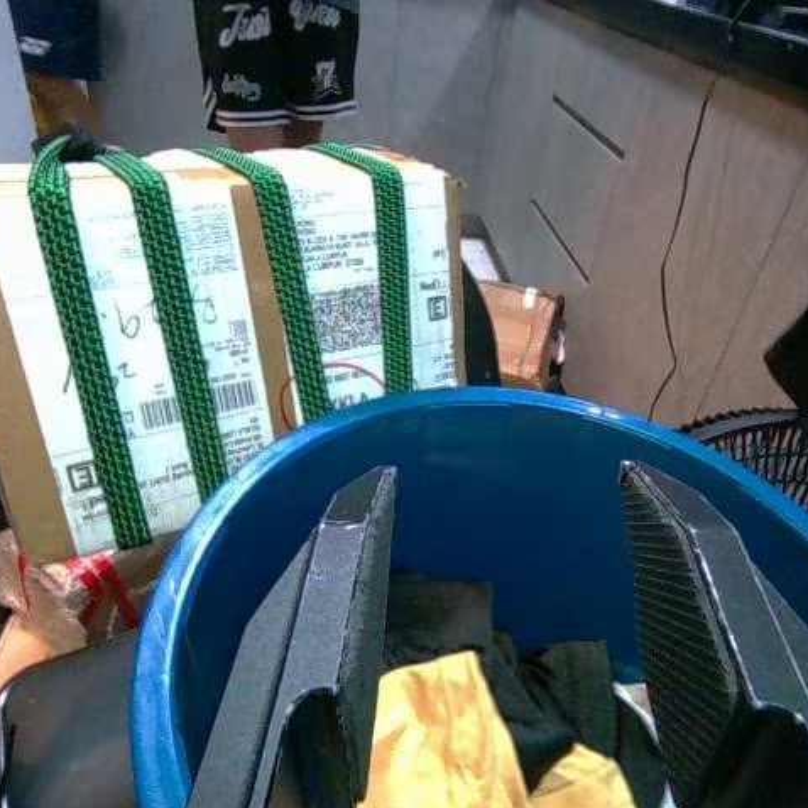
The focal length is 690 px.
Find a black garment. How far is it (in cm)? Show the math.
Location: (276, 58)
Edge pixels: (202, 65), (354, 65)
Size in the image = 354 - 202 = 152 px
True size ~ 24.4 cm
Depth = focal length * true size / size in the image = 690 * 24.4 / 152 = 110.8 cm
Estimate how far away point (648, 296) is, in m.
1.059
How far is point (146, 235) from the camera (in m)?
0.299
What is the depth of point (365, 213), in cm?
35.1
